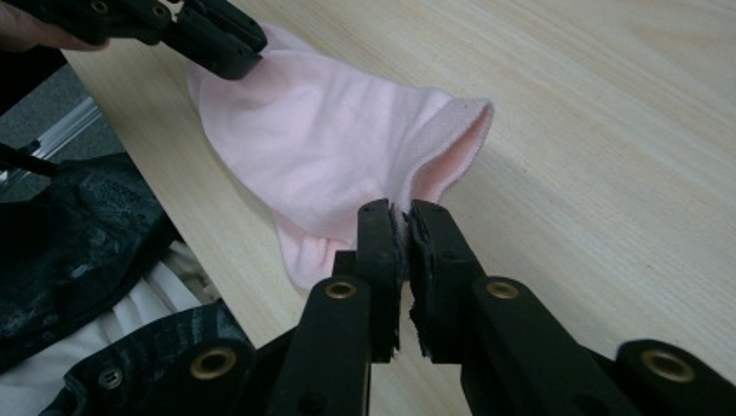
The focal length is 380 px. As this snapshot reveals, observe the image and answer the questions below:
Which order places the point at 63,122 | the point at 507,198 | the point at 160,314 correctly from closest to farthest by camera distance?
the point at 507,198
the point at 160,314
the point at 63,122

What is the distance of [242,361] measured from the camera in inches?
2.21

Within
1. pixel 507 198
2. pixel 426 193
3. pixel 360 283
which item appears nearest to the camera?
pixel 360 283

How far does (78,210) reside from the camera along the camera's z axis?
0.260m

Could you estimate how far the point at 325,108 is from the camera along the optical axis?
185 mm

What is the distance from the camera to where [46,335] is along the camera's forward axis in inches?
8.46

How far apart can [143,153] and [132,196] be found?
1.17 inches

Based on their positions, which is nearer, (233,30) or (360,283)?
(360,283)

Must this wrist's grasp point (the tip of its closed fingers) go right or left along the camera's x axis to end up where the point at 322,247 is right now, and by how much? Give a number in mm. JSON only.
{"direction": "left", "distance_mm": 30}

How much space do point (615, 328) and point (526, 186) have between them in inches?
2.69

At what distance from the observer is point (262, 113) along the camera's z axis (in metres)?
0.199

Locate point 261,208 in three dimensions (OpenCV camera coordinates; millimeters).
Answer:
(-57, 1, 202)

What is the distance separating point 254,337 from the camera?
17.9cm

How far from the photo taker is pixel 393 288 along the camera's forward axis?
78 millimetres

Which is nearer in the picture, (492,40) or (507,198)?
(507,198)

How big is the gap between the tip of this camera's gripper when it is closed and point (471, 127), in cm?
4.0

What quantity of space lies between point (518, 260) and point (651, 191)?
0.212 feet

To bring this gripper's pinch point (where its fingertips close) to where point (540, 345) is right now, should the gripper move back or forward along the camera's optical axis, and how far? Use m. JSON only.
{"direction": "back", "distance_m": 0.057}

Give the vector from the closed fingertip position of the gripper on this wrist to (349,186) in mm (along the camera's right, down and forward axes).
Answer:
(-16, -16, 49)

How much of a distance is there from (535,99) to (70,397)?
279 millimetres

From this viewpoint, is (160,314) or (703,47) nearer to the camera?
(703,47)

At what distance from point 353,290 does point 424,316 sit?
1.8 cm

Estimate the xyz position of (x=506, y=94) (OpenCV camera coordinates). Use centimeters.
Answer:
(7.1, -5.8, 19.2)

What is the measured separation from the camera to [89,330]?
0.228 m

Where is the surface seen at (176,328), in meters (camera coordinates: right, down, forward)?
(-0.109, 0.069, 0.215)

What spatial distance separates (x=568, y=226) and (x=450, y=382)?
8.4 centimetres

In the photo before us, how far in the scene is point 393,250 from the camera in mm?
81
